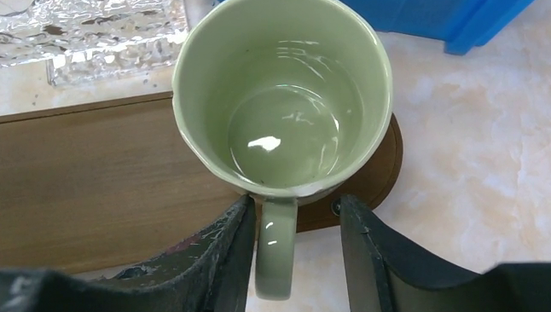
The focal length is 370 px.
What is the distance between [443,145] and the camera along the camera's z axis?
25.5cm

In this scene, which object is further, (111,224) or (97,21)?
(111,224)

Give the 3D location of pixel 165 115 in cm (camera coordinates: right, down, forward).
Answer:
(-6.8, -2.5, 23.8)

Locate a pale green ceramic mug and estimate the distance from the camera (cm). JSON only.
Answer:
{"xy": [284, 94], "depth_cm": 18.8}

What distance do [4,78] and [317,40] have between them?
237mm

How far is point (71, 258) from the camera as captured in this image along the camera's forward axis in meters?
0.22

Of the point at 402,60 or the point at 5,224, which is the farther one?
the point at 402,60

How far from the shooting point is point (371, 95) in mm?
153

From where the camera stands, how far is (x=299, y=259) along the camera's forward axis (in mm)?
241

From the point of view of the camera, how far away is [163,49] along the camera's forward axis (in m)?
0.28

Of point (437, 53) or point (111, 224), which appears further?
point (437, 53)

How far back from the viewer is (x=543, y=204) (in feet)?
0.80

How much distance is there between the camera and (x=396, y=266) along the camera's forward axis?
0.08 meters

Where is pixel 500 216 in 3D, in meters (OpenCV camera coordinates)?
(0.157, 0.042, 0.243)

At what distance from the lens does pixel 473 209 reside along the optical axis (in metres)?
0.24

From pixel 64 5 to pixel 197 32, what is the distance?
9.7cm

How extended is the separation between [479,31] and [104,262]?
0.906 feet
